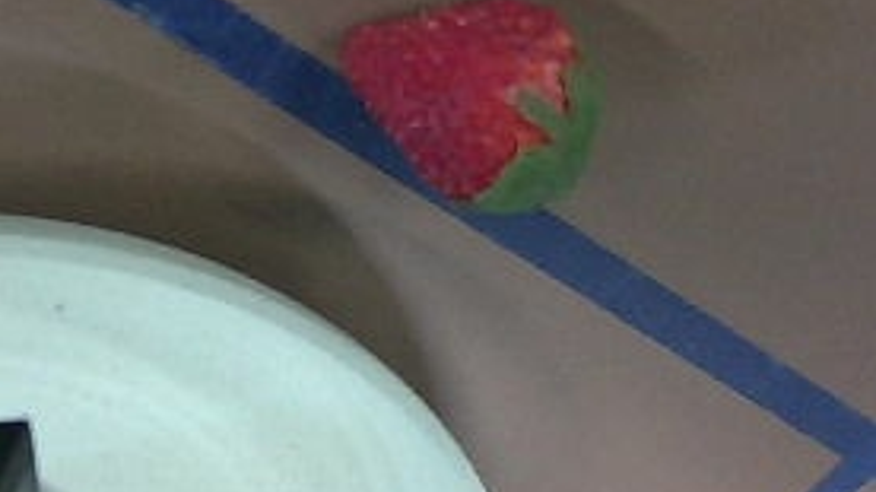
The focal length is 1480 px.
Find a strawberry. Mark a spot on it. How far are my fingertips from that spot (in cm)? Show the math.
Where the fingertips would meet: pixel (484, 431), depth ≈ 15.9 cm
Strawberry: pixel (474, 84), depth ≈ 20.5 cm
Forward = object depth - fingertip depth = 20.5 - 15.9 = 4.6 cm
Right of the fingertips ≈ 0.2 cm
Down from the fingertips ≈ -3.7 cm
Distance = √(forward² + right² + down²) = √(4.6² + 0.2² + (-3.7)²) = 5.9 cm
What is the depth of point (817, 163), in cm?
25.6
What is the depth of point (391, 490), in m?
0.25
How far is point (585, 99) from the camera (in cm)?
20.9
